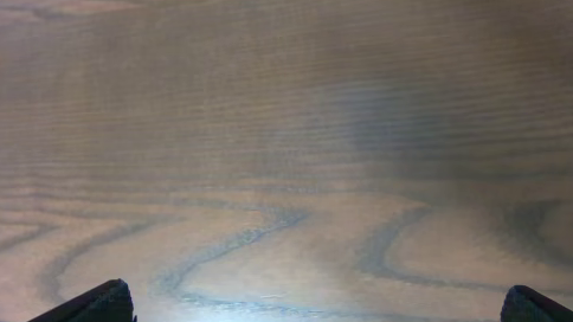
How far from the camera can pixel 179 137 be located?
11.54 inches

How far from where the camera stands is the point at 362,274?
24.3 centimetres

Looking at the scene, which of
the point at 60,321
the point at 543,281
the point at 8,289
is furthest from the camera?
the point at 8,289

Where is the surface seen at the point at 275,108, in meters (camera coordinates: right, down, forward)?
(-0.007, -0.038, 0.281)

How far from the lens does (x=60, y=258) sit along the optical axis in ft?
0.96

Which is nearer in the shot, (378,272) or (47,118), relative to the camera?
(378,272)

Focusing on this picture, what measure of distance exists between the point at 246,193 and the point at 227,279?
60 mm

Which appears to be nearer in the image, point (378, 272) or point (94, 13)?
point (378, 272)

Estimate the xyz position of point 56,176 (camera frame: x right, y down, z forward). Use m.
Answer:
(-0.178, 0.013, 0.309)

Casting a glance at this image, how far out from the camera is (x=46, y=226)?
30.1 centimetres

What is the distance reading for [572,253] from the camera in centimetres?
21.7

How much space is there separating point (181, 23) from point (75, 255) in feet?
0.64

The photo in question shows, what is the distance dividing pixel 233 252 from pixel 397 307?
0.11 metres

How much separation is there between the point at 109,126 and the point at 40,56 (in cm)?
9.7

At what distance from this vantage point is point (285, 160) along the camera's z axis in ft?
0.89

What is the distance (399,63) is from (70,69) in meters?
0.26

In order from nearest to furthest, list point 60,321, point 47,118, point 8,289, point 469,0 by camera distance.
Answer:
point 60,321 → point 469,0 → point 8,289 → point 47,118

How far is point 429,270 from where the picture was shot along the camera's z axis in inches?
9.22

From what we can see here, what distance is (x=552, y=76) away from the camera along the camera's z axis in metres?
0.24

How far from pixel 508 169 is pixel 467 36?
0.321 feet

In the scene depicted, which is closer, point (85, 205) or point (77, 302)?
point (77, 302)

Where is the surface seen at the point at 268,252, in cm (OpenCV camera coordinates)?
(-1.2, 6.2, 26.0)

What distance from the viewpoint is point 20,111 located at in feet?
1.08
